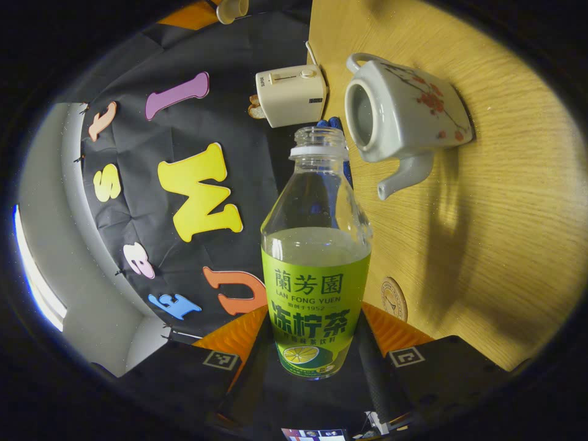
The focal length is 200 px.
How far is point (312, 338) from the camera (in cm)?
9.6
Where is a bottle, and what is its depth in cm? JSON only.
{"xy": [315, 230], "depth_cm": 8.8}
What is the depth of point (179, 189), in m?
0.56
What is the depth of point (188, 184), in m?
0.56
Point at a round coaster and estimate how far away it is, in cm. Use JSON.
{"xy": [394, 294], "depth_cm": 26.9}
